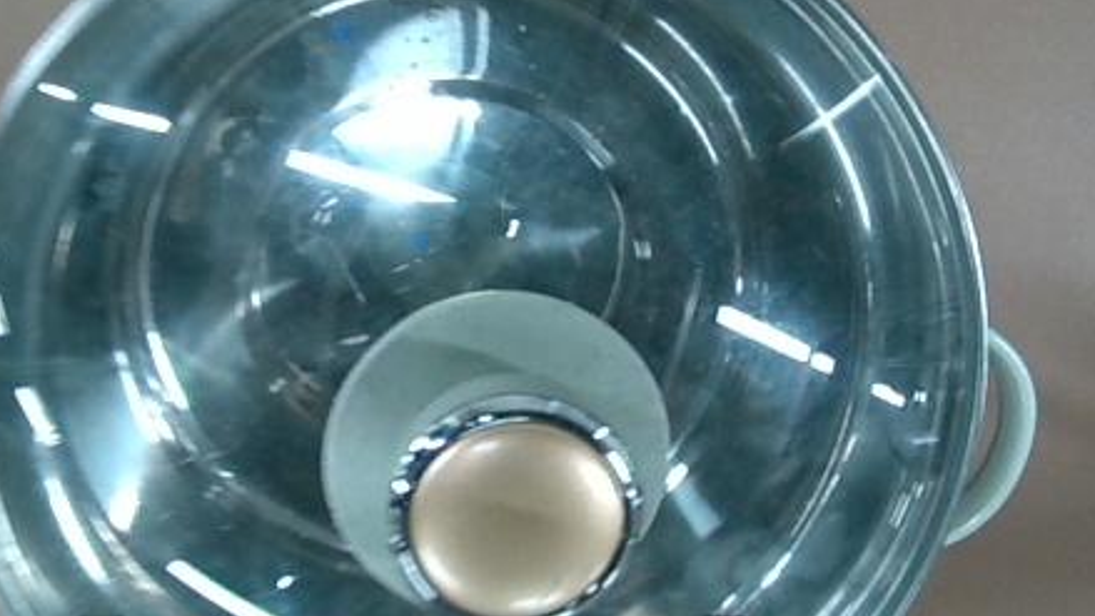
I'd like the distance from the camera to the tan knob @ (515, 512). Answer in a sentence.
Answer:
The distance between the lens and the tan knob @ (515, 512) is 16 centimeters.
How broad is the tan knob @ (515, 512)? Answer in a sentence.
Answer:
The tan knob @ (515, 512) has a width of 4 centimeters.
